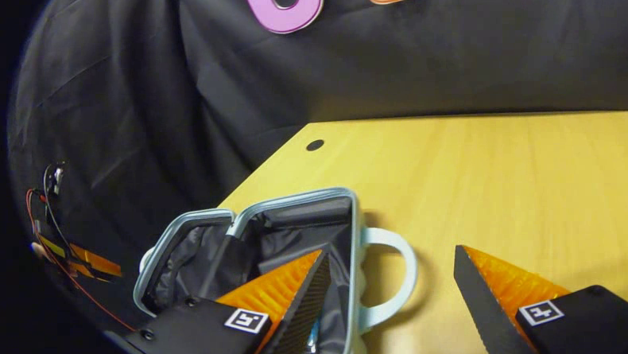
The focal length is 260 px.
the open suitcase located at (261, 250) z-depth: 43.8 cm
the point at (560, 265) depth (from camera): 18.4 cm
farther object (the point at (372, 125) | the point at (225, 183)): the point at (225, 183)
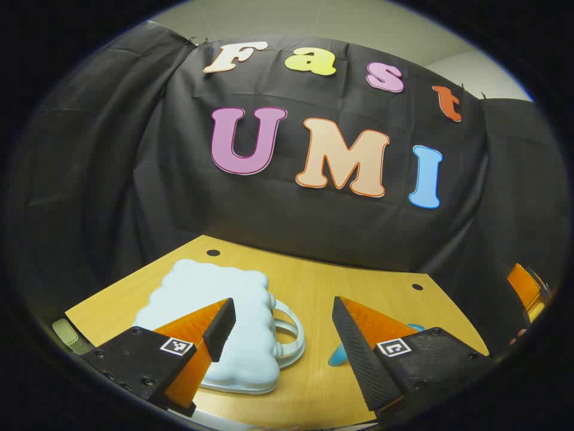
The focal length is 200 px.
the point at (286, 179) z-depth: 68.1 cm
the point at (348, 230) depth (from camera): 70.6 cm
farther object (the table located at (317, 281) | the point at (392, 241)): the point at (392, 241)
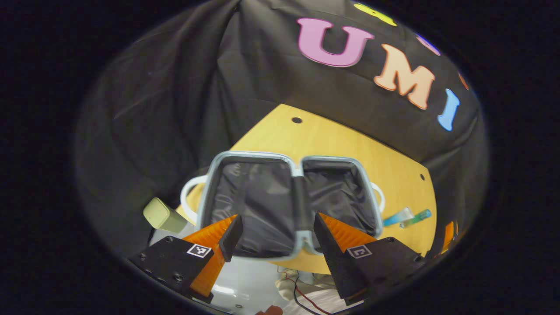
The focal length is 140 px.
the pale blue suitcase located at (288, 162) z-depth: 39.5 cm
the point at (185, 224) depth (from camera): 77.7 cm
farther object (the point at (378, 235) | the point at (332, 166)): the point at (332, 166)
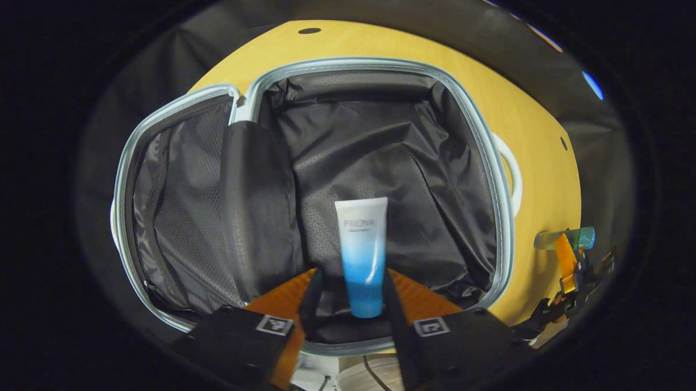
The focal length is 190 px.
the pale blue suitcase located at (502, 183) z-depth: 13.9 cm
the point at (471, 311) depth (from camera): 6.0 cm
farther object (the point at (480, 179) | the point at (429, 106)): the point at (429, 106)
